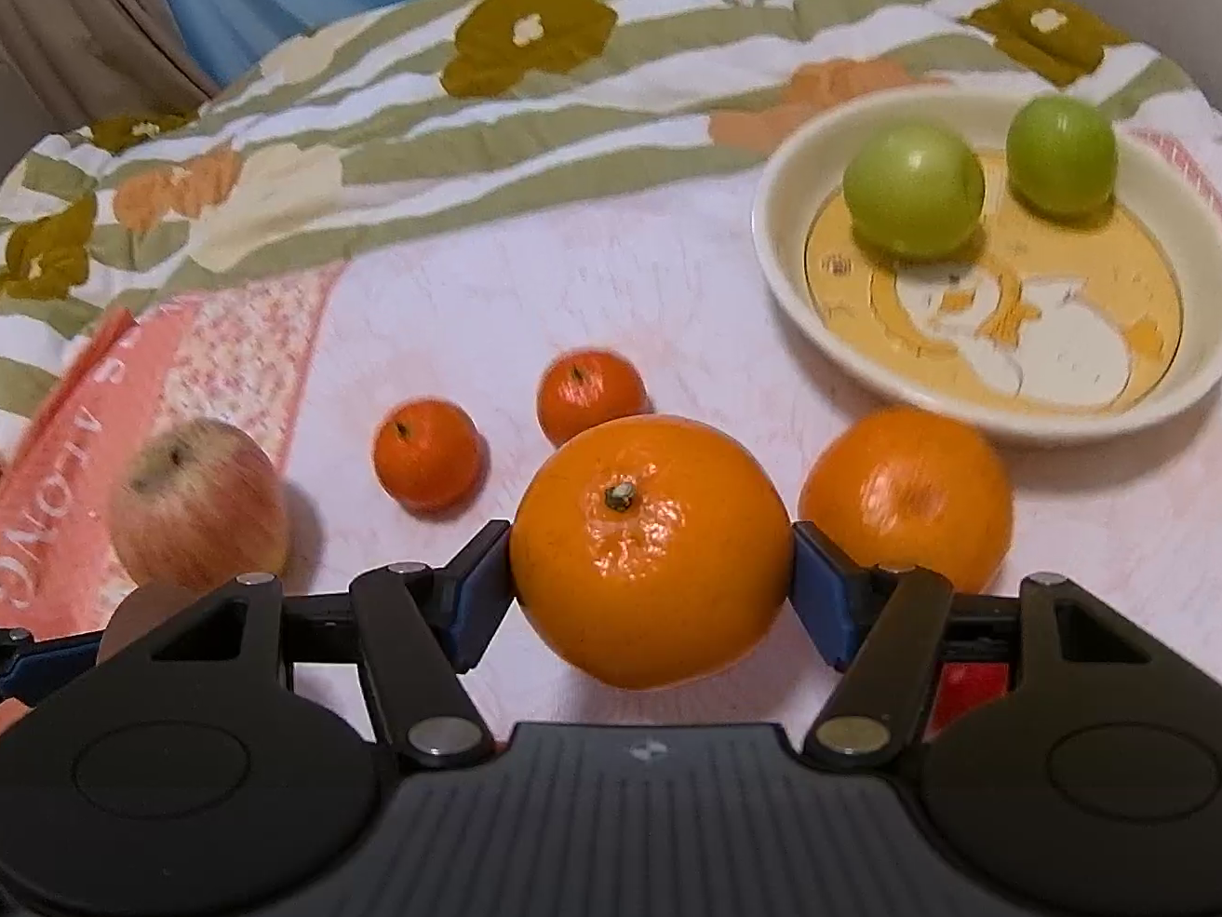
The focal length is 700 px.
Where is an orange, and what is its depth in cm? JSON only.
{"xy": [648, 534], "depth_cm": 11.3}
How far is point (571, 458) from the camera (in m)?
0.13
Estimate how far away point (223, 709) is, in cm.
5.3
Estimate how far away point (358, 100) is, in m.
0.87
